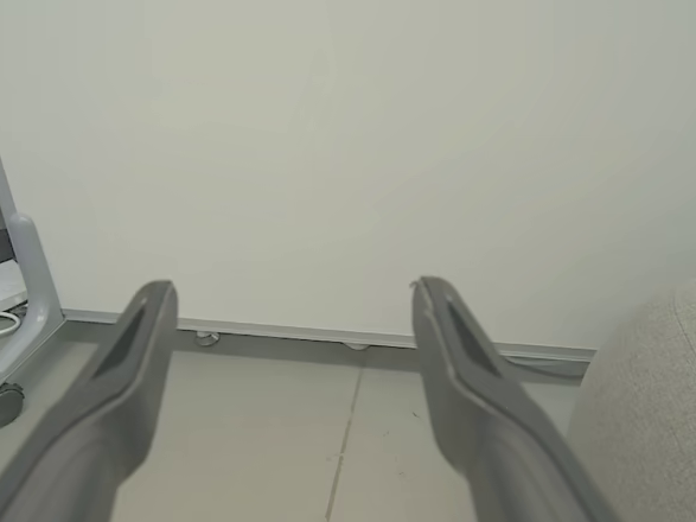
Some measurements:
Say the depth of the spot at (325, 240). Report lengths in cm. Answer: Around 74.9 cm
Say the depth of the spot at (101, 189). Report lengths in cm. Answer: Around 73.8 cm
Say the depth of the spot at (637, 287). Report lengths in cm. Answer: Around 74.0 cm
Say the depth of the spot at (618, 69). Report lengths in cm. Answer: Around 60.4 cm
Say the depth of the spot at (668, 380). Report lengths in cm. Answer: Around 38.6 cm
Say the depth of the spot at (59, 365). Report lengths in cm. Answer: Around 84.9 cm
